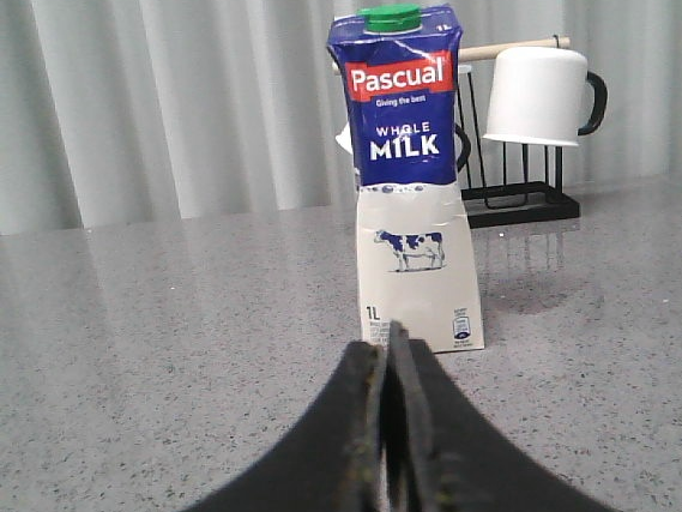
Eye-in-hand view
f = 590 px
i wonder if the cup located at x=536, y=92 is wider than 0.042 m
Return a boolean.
true

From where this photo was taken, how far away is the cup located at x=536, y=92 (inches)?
approx. 21.8 in

